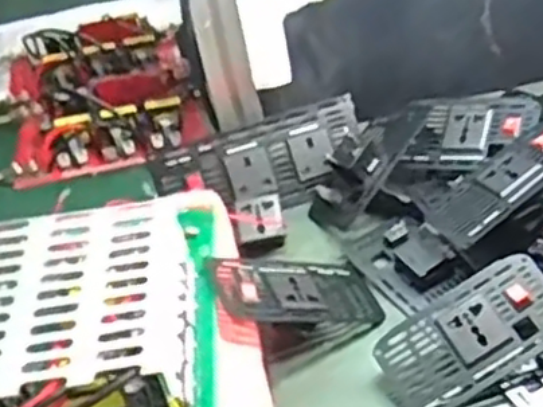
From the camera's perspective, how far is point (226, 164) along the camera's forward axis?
0.751 meters

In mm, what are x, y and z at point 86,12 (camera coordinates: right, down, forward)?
(-225, -237, 1092)

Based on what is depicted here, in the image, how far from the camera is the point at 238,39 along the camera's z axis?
0.715m

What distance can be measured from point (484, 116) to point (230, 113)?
0.737ft

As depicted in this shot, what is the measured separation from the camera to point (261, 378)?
0.579 m

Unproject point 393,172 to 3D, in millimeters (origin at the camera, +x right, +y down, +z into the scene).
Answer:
(111, -27, 741)

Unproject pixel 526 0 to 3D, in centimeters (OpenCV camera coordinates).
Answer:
(24.9, -19.8, 79.6)

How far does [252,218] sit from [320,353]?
0.457 ft

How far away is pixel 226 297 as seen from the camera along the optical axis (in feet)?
1.964

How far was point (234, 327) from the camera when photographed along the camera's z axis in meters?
0.601

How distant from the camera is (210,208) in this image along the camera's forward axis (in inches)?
26.75

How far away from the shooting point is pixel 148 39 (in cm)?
97.1

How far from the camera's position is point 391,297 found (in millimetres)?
649

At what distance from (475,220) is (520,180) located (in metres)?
0.047

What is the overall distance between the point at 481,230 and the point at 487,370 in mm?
102

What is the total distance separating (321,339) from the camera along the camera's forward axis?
0.629 m
